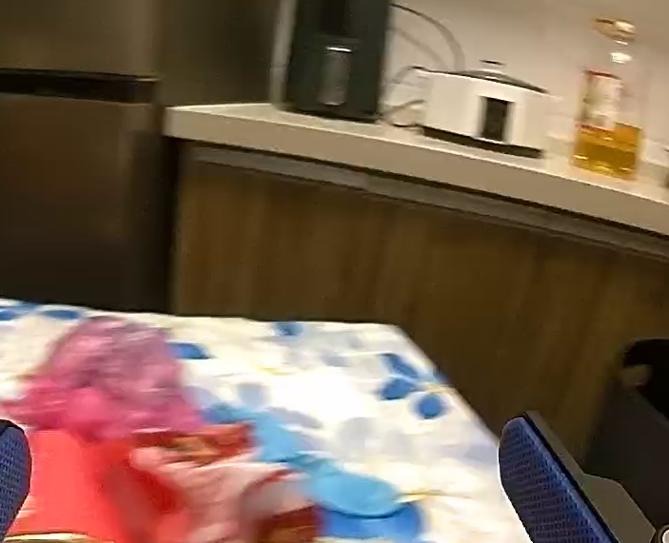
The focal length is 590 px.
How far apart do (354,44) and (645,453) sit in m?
1.04

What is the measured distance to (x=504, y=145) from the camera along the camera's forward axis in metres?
1.09

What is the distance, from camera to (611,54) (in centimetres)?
108.6

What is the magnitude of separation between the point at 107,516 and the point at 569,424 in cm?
93.8

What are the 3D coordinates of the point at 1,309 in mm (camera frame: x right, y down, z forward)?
(-300, 36, 463)

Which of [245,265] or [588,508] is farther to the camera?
[245,265]

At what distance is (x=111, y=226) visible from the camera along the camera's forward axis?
886 mm

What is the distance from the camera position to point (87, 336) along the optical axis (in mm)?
293

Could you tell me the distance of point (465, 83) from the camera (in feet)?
3.50

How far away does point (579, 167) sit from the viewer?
109.4 centimetres

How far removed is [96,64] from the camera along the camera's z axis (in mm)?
806

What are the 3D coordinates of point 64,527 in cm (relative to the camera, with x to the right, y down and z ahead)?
(-9.8, 9.7, 18.5)

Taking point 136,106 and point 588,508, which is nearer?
point 588,508

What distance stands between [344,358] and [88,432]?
30.2 cm

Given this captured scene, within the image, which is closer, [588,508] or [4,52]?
[588,508]

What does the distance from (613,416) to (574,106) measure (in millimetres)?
1133

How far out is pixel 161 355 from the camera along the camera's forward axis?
30.9 cm
